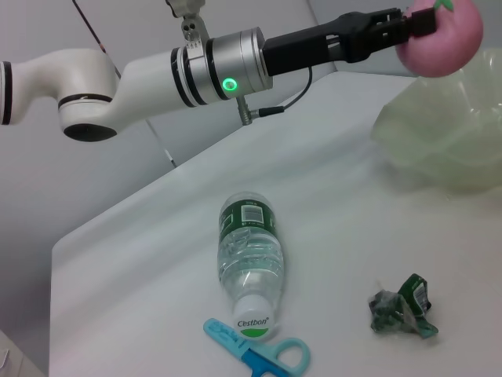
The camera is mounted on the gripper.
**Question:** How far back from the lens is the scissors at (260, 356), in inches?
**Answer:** 14.5 inches

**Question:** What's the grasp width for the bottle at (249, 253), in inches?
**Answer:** 2.2 inches

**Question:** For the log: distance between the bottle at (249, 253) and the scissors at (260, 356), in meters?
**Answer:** 0.084 meters

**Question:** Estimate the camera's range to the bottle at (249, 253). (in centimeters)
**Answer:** 40.7 centimeters

